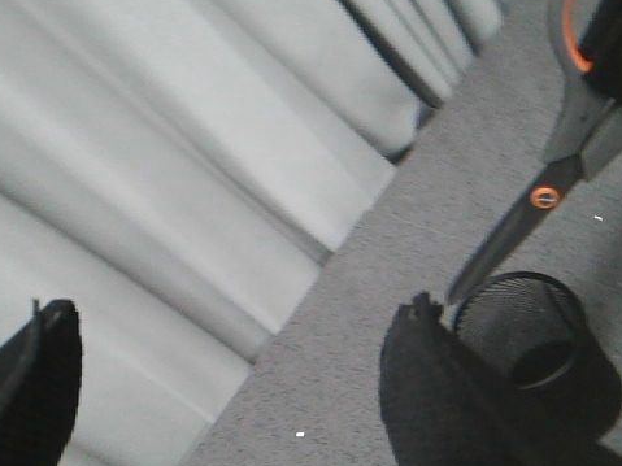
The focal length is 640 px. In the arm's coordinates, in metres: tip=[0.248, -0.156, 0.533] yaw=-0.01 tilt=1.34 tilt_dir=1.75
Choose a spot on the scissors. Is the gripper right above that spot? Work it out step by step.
Scissors: pixel (595, 126)
Spot straight below the gripper: below the image
Gap right in the image ~ 0.092 m
Gap up in the image ~ 0.160 m
Image right, in the arm's axes = (cos(yaw), sin(yaw)) = (cos(-0.01), sin(-0.01)) = (1.000, -0.010)
Image up, in the arm's axes = (-sin(yaw), cos(yaw)) = (0.010, 1.000)
Move = gap right * image right + gap up * image up = 0.092 * (1.000, -0.010) + 0.160 * (0.010, 1.000) = (0.094, 0.159) m
Goal = tip + move = (0.248, -0.156) + (0.094, 0.159) = (0.342, 0.003) m
Distance to move = sqrt(0.094**2 + 0.159**2) = 0.185 m
Lined up (within 0.02 m)? 0.185 >= 0.02, so no
